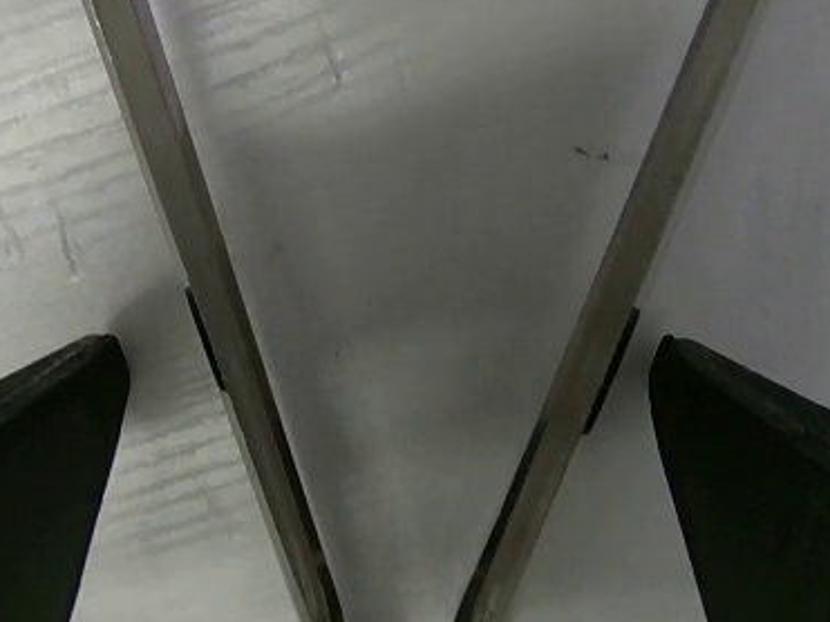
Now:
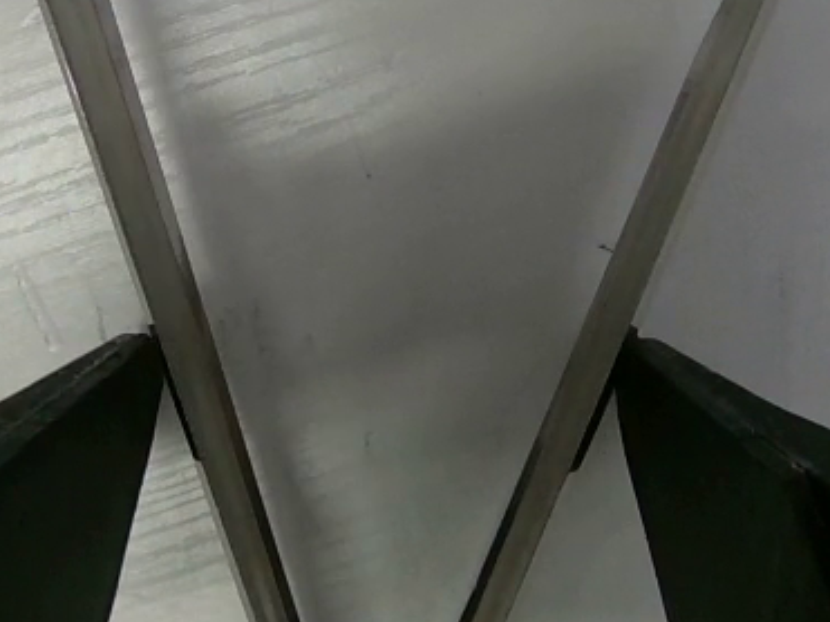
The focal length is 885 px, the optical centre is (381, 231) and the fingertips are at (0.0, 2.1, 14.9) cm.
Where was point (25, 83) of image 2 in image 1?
out of view
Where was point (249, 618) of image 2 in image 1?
[278, 552]
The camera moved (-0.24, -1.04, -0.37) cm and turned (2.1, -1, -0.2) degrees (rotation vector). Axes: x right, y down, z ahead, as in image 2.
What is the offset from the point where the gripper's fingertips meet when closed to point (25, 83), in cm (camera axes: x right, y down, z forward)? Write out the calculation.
In image 1: out of view, so can't triangulate
Estimated depth: about 14.3 cm
Right of the camera = (x - centre x) * depth / focal length = (25 - 381) * 14.3 / 885 = -5.8 cm
Down from the camera = (y - centre y) * depth / focal length = (83 - 231) * 14.3 / 885 = -2.4 cm
Offset = (right, down, depth) - fingertips = (-5.8, -2.4, 14.3) - (0.0, 2.1, 14.9) = (-5.8, -4.5, -0.6) cm
Would the fingertips close on that exact spot? no
